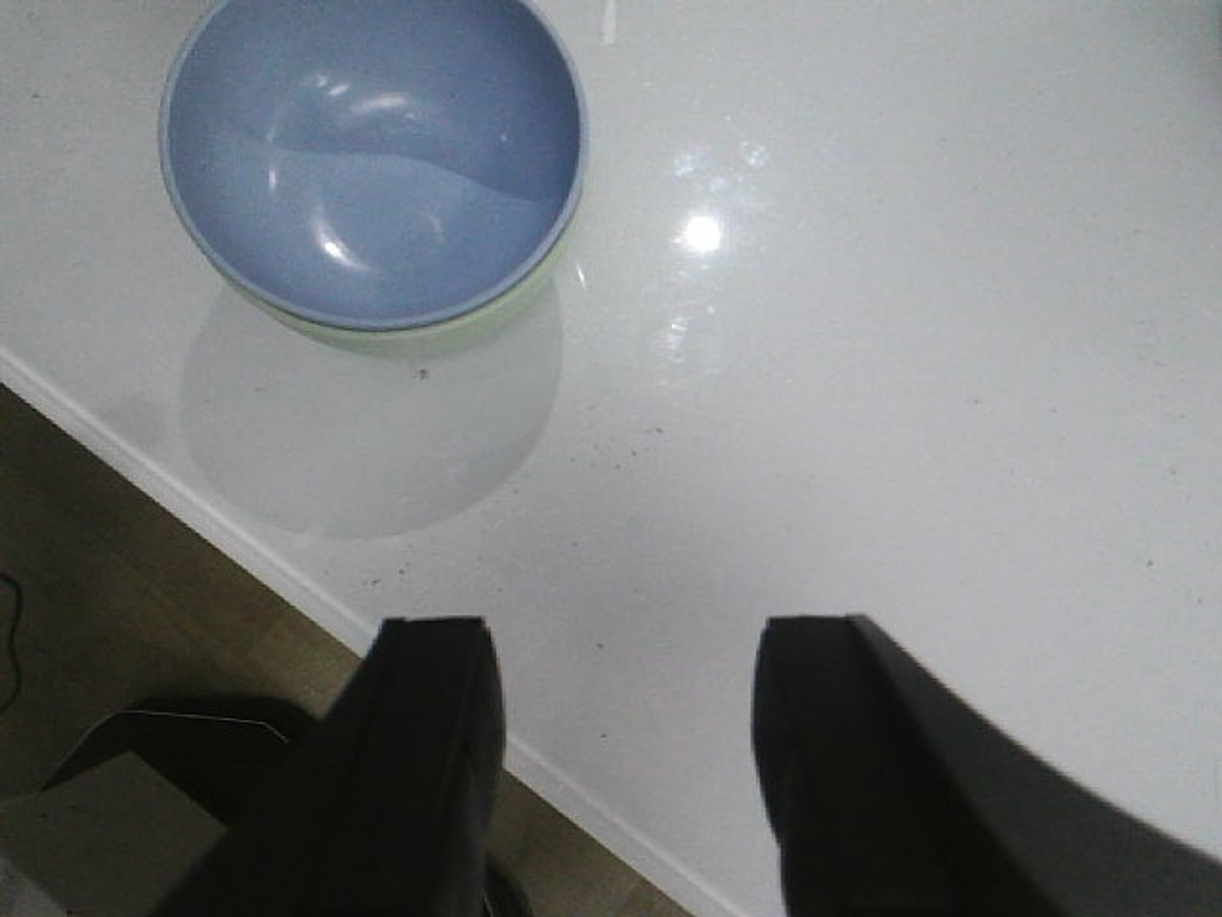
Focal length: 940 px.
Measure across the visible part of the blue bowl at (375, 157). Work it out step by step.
Real size ≈ 13.3 cm
Edge pixels: (163, 166), (583, 166)
Apparent size = 583 - 163 = 420 px
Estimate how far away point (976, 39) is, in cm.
42.2
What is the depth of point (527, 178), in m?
0.346
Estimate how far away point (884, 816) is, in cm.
8.2
